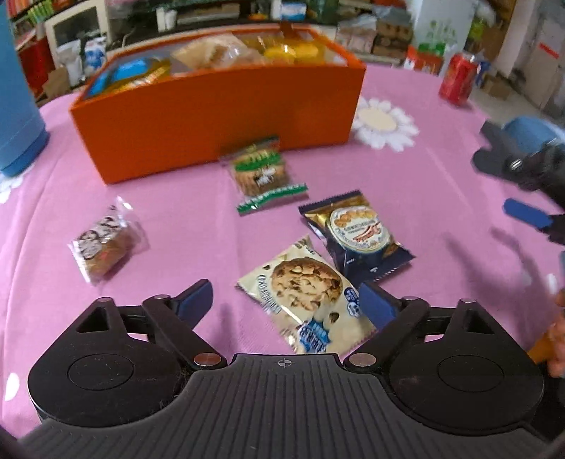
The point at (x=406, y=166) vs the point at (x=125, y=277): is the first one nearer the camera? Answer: no
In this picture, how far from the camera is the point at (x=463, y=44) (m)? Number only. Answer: 1.334
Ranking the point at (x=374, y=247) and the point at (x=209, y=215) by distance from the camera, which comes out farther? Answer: point at (x=209, y=215)
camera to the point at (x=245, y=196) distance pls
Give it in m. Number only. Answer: 0.233
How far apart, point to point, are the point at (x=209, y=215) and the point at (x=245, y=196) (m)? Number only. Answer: 0.036
